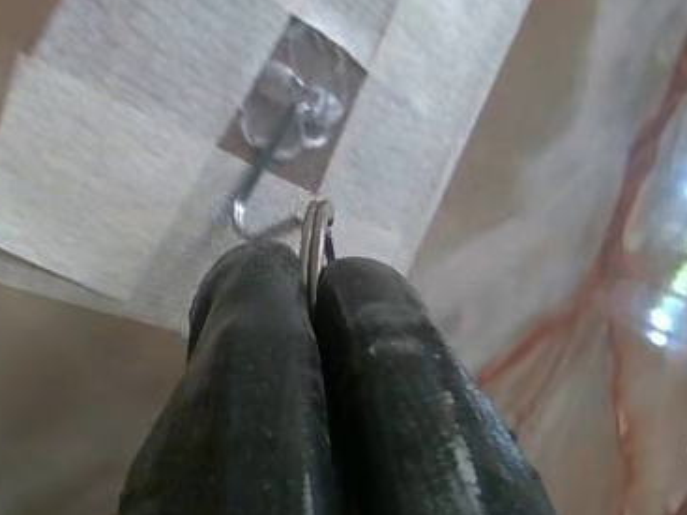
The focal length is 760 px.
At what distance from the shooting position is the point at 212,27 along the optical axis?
11.1 cm

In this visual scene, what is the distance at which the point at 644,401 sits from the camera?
282mm

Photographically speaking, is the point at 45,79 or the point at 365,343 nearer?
the point at 365,343

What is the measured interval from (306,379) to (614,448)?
0.806 ft

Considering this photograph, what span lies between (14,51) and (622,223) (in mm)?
171

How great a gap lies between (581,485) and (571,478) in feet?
0.035

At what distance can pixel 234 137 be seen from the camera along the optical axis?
0.398ft

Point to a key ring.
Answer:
[317,229]

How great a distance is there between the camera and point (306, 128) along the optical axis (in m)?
0.130

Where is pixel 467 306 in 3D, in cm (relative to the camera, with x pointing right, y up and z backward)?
(2.8, -1.2, -18.5)

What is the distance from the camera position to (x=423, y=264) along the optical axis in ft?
0.550

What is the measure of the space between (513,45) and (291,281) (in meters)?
0.087

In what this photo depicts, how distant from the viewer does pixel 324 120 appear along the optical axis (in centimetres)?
13.2

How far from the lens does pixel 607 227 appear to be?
0.698 feet

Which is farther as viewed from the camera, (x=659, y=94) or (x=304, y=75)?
(x=659, y=94)

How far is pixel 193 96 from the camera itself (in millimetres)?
113

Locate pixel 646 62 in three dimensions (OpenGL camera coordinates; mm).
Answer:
(71, 46, -191)
